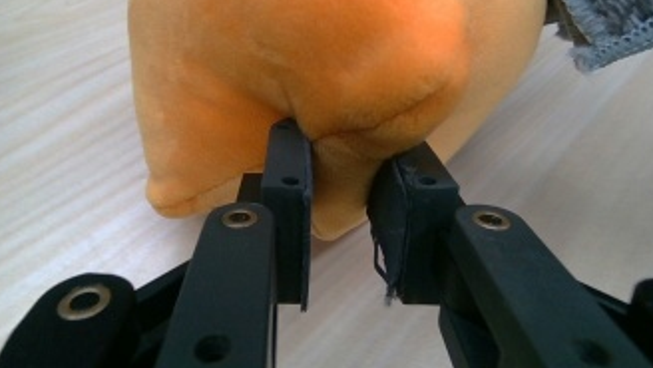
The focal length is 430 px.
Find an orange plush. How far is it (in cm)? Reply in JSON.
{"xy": [339, 8], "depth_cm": 9.1}
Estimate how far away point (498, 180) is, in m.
0.186
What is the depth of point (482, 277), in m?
0.061
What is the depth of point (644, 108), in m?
0.223
